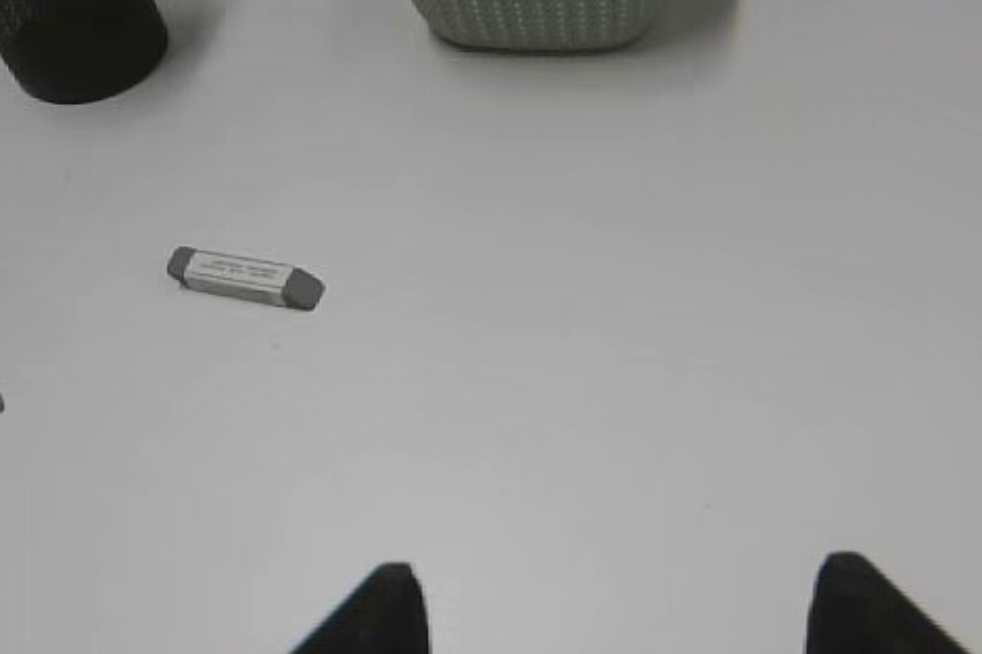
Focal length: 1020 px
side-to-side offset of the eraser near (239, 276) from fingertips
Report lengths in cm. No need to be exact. Looks like 16 centimetres to the left.
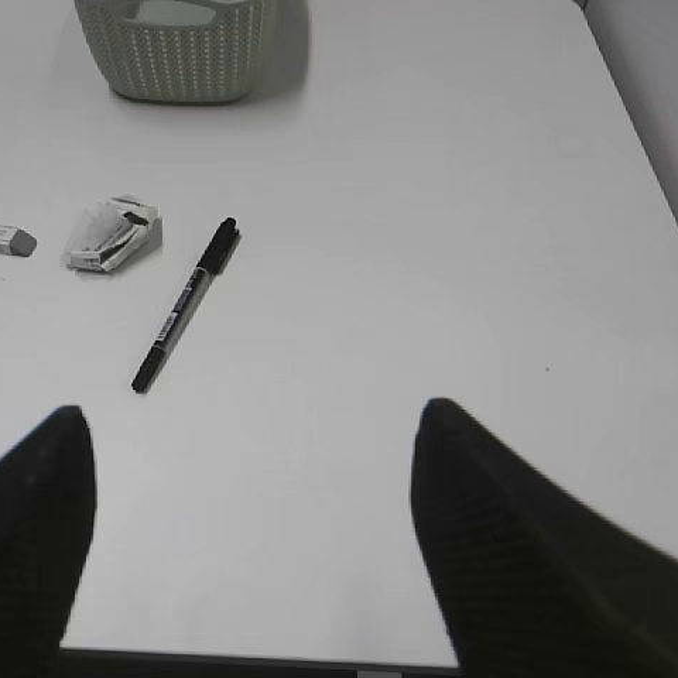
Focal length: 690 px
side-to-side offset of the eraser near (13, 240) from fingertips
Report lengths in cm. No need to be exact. Looks like 15 centimetres to the left.
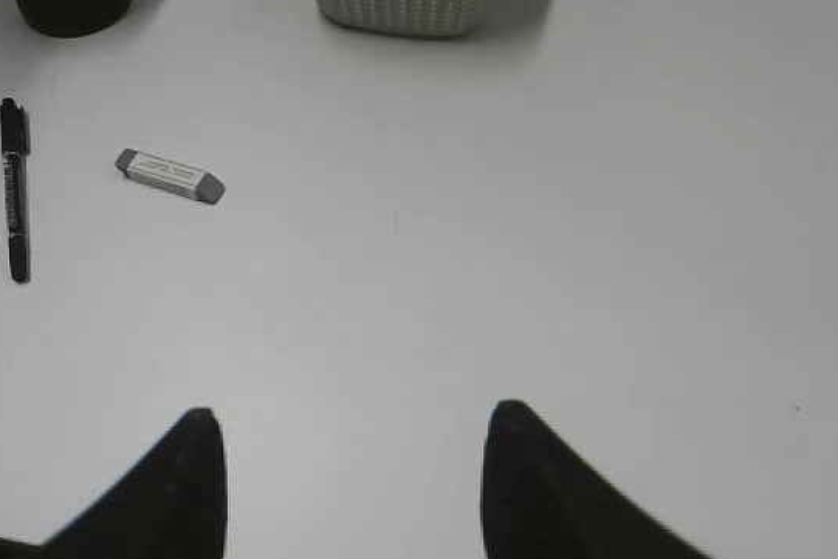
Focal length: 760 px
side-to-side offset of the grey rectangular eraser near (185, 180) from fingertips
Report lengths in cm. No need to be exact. Looks like 10 centimetres to the left.
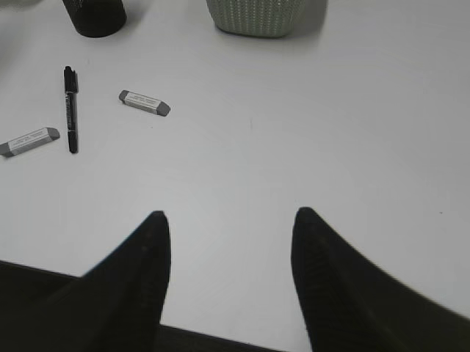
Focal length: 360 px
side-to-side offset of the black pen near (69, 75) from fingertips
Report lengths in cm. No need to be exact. Looks like 21 centimetres to the left.
